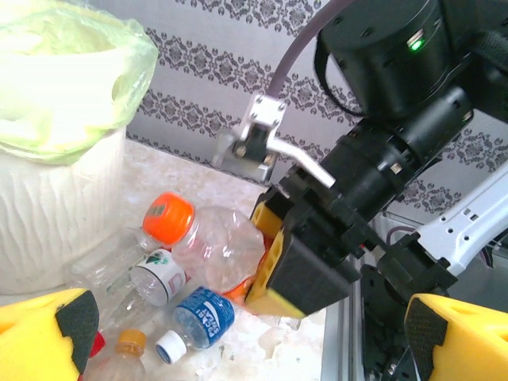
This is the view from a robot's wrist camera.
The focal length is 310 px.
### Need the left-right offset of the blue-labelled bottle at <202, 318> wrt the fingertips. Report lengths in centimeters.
5.4 centimeters left

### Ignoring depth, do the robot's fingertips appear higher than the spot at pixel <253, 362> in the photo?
yes

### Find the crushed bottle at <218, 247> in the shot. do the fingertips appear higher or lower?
lower

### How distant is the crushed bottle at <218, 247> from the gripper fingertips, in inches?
4.1 inches

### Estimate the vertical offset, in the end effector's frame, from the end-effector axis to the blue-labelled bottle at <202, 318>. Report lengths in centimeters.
20.9 centimeters down

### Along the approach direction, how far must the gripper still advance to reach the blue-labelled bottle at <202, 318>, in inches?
7.2 inches

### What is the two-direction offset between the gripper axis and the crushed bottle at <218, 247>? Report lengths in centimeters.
2.0 centimeters left / 4.5 centimeters down

